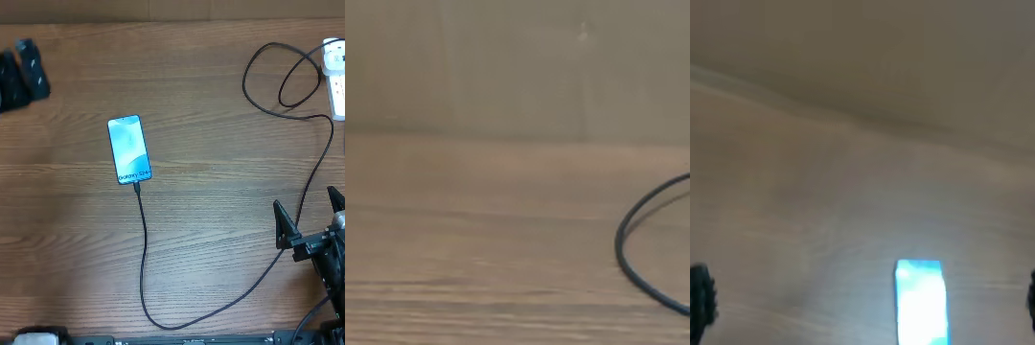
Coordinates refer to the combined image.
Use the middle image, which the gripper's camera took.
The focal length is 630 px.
* **the point at 549,88 distance to camera:** 64.2 cm.
* **the point at 413,61 z distance from camera:** 68.5 cm.
* **the point at 369,150 z-depth:** 68.5 cm.
* **the point at 406,196 distance from viewpoint:** 57.4 cm.
